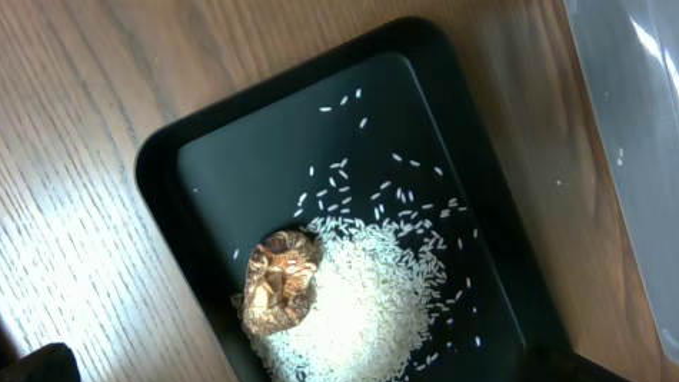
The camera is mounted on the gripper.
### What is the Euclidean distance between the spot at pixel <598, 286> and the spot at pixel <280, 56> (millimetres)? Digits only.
271

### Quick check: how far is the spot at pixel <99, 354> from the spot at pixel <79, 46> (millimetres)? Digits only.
188

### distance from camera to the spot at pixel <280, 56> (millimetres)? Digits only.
284

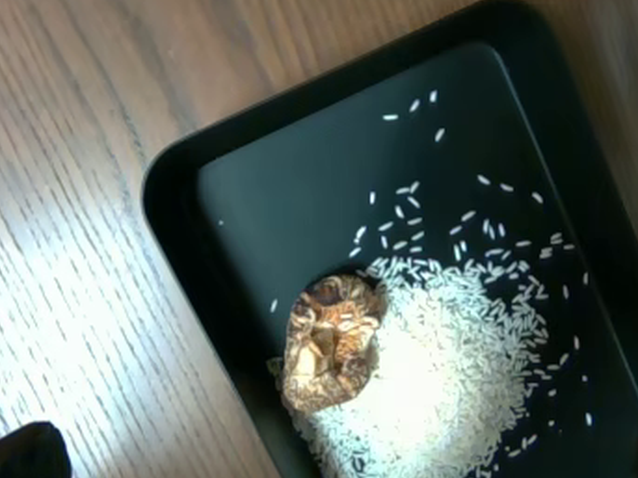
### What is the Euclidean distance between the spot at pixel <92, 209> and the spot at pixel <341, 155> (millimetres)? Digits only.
119

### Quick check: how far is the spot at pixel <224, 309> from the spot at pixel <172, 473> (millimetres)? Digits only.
88

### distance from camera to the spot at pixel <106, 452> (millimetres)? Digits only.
300

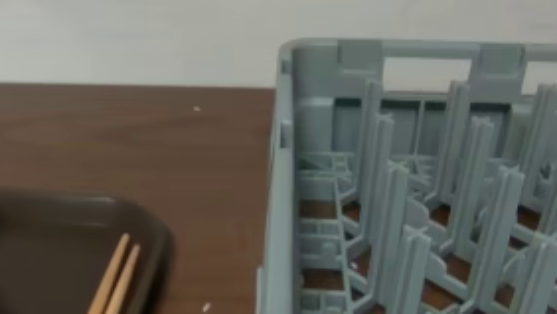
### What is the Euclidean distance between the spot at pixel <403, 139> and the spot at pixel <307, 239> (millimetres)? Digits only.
113

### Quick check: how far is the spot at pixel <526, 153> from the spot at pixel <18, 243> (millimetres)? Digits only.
322

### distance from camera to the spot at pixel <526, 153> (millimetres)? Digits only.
415

